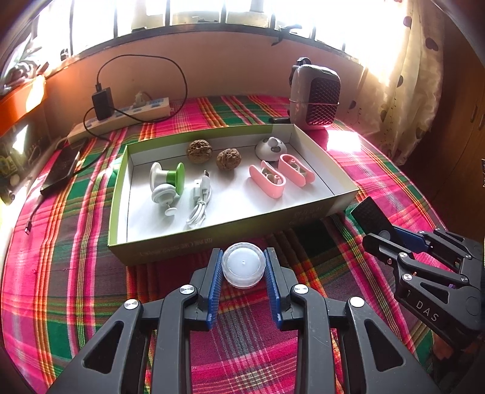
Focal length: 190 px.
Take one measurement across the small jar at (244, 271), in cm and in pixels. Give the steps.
Real span: about 3.0 cm
Opposite edges: (244, 242), (244, 289)
Span in pixels = 289 - 242 = 47 px
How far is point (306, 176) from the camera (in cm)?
21.5
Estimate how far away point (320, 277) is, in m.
0.143
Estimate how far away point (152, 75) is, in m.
0.346
